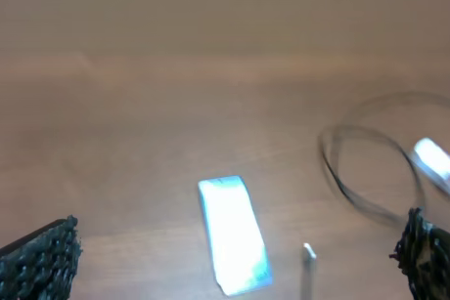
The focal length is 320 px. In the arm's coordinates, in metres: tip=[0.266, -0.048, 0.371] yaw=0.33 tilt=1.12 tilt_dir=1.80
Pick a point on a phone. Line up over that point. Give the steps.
Phone: at (231, 235)
Spot straight below the gripper: below the image
Offset right in the image: about 0.082 m
Offset up in the image: about 0.126 m
Image right, in the arm's axes = (cos(yaw), sin(yaw)) = (cos(0.33), sin(0.33)) = (0.946, 0.324)
Image up, in the arm's axes = (-sin(yaw), cos(yaw)) = (-0.324, 0.946)
Move = offset right * image right + offset up * image up = 0.082 * (0.946, 0.324) + 0.126 * (-0.324, 0.946) = (0.037, 0.146) m
New position = tip + move = (0.266, -0.048) + (0.037, 0.146) = (0.303, 0.098) m
Distance to move = sqrt(0.037^2 + 0.146^2) = 0.151 m
Lined up before moving (within 0.02 m)? 0.151 >= 0.02, so no
